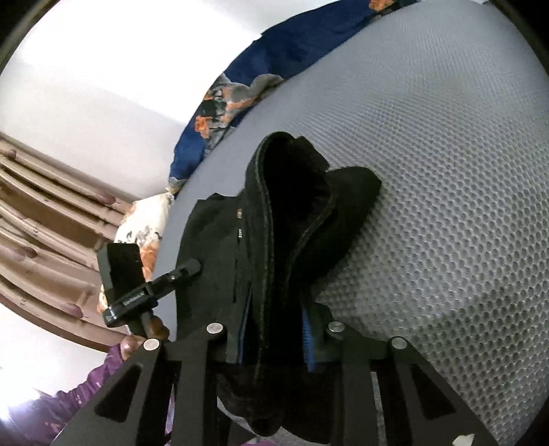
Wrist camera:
Which would the camera see as farther away: the spot at pixel (138, 260) or the spot at pixel (362, 301)? spot at pixel (138, 260)
Estimate how far from the lens the spot at pixel (253, 305) is. (Unit: mm) Digits only. 96
How far back is the spot at pixel (123, 199) relative to the spot at pixel (169, 69), as seen by the camera (mm)? Digits only. 653
Which of the spot at pixel (364, 85) and the spot at pixel (124, 191) is at the front, depth-wise? spot at pixel (364, 85)
Q: distance between the spot at pixel (169, 69) and the spot at pixel (364, 85) (mm)? Digits only. 554
Distance between the spot at pixel (124, 191) and the spot at pixel (123, 199) please
(Unit: mm) Digits only. 48
